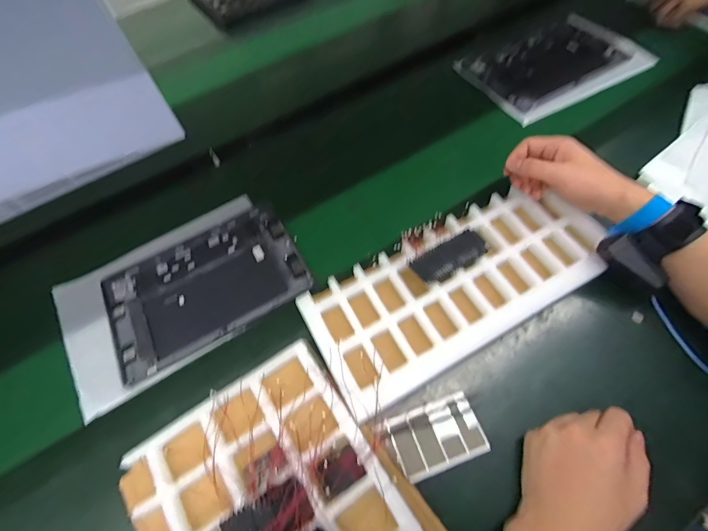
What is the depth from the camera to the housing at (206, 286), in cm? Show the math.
Edges: (113, 336), (296, 246)
Physical size parallel to the image plane ≈ 27.9 cm
Size in the image = √((296 − 113)² + (336 − 246)²) = 204 px
Focal length ≈ 350 px
Distance = focal length × physical size ÷ size in the image = 350 × 27.9 ÷ 204 = 47.9 cm
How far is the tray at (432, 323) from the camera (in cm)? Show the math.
Edges: (327, 367), (585, 212)
Physical size parallel to the image plane ≈ 35.8 cm
Size in the image = √((585 − 327)² + (367 − 212)²) = 301 px
Distance = focal length × physical size ÷ size in the image = 350 × 35.8 ÷ 301 = 41.6 cm
